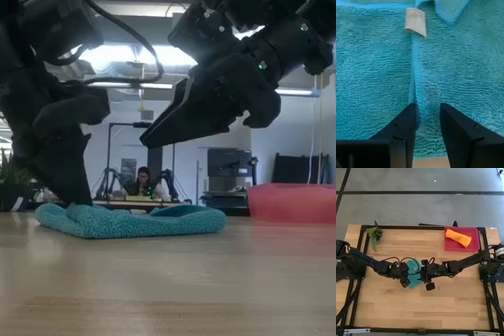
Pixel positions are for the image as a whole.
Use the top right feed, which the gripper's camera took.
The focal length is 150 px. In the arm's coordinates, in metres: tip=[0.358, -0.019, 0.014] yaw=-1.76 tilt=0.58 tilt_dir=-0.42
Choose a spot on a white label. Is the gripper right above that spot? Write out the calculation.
White label: pixel (415, 22)
Spot straight below the gripper: (425, 112)
Error right in the picture ≈ -0.007 m
Error up in the picture ≈ 0.075 m
Picture right, in the arm's axes = (cos(yaw), sin(yaw)) = (cos(-1.76), sin(-1.76)) = (-0.188, -0.982)
Picture up, in the arm's axes = (-sin(yaw), cos(yaw)) = (0.982, -0.188)
Move = error right · picture right + error up · picture up = -0.007 · (-0.188, -0.982) + 0.075 · (0.982, -0.188) = (0.075, -0.007) m
New position = tip + move = (0.358, -0.019) + (0.075, -0.007) = (0.433, -0.026) m
Length of the move = √(0.075² + (-0.007)²) = 0.075 m
Lined up (within 0.02 m)? 0.075 ≥ 0.02, so no
